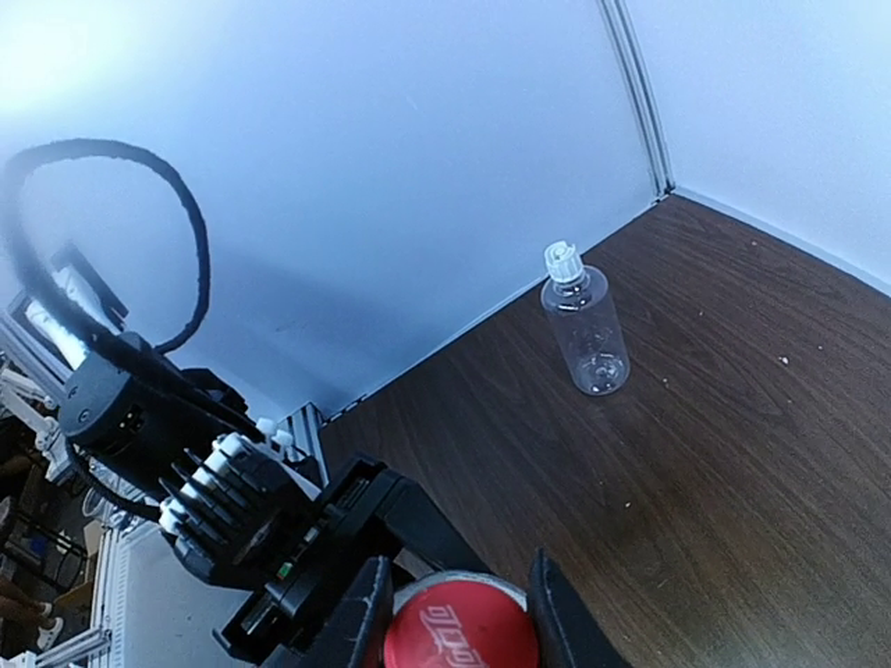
### To stretch a string straight from the camera to one object, which needs the longer string, the white cap at (561, 258) or the red cap at (460, 625)?
The white cap.

### If you swept your eyes down from the top edge of the picture, which of the red cap at (460, 625) or the plain bottle at (577, 299) would you come to first?
The plain bottle.

